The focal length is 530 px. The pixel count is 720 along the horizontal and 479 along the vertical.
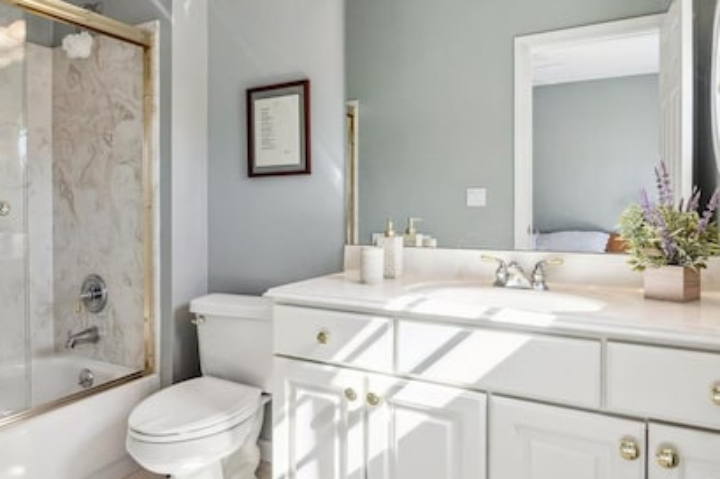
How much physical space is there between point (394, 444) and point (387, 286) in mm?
476

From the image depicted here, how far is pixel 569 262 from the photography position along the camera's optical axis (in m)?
1.82

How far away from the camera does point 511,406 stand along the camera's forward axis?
1.37m

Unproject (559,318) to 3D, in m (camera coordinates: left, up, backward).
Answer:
(-0.44, -0.18, -1.31)

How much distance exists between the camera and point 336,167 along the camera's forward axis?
2135 mm

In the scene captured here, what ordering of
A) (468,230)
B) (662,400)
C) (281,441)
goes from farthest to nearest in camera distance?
(468,230) > (281,441) > (662,400)

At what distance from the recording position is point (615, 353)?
4.18 ft

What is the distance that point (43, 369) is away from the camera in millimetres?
2204

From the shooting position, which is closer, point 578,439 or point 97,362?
point 578,439

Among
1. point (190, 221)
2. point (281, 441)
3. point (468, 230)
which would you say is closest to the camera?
point (281, 441)

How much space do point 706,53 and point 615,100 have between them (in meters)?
0.24

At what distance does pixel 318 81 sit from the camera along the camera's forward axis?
2.15 meters

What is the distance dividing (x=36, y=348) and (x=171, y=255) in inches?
30.5

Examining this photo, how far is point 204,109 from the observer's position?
239cm

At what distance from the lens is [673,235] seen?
1.55m

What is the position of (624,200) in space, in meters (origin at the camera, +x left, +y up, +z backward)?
(-0.78, 0.12, -1.74)

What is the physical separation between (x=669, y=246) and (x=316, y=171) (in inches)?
47.6

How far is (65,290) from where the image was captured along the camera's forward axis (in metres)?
2.40

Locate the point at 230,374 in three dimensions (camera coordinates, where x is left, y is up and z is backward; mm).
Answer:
(531, -548, -2142)

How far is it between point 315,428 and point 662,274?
3.39 feet

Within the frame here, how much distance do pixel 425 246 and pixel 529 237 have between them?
0.35m
